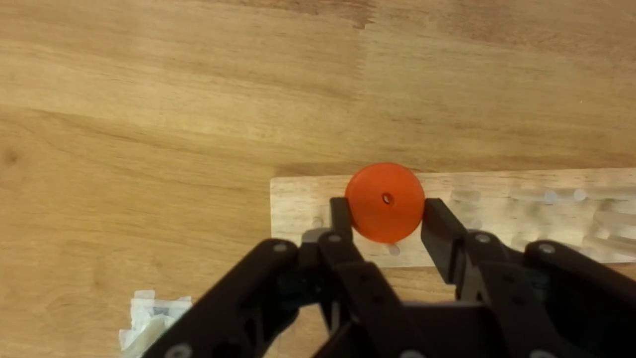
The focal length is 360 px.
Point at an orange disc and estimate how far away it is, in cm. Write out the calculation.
Pixel: (385, 192)
Opposite edges: (377, 163), (396, 241)
Size in the image = sqrt((396 - 377)^2 + (241 - 163)^2) = 80 px
Physical size ≈ 3.7 cm
Depth = focal length * physical size / size in the image = 360 * 3.7 / 80 = 16.6 cm
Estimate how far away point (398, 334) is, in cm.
7.5
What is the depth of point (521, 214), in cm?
20.9
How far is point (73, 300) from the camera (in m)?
0.223
